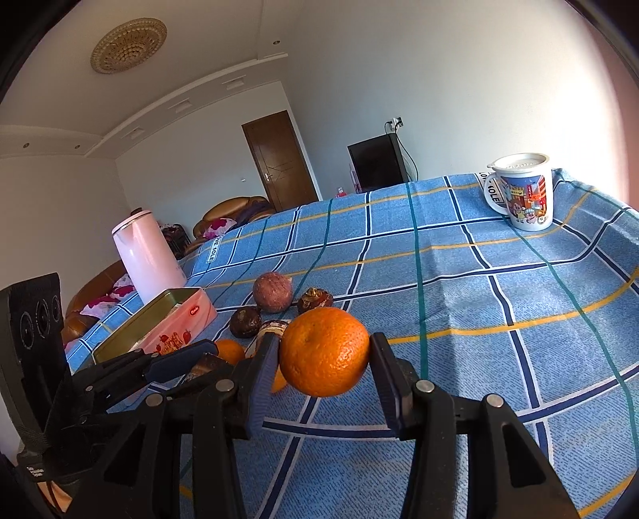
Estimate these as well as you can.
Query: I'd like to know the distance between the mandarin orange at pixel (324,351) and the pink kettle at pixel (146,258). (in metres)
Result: ~0.542 metres
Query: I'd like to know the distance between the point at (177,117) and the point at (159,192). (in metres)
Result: ~1.428 metres
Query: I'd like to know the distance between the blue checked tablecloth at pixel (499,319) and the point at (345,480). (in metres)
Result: ~0.162 metres
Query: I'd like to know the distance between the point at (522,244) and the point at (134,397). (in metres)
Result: ~0.514 metres
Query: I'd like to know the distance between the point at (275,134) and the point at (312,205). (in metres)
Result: ~4.277 metres
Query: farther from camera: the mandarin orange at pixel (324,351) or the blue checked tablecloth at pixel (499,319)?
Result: the blue checked tablecloth
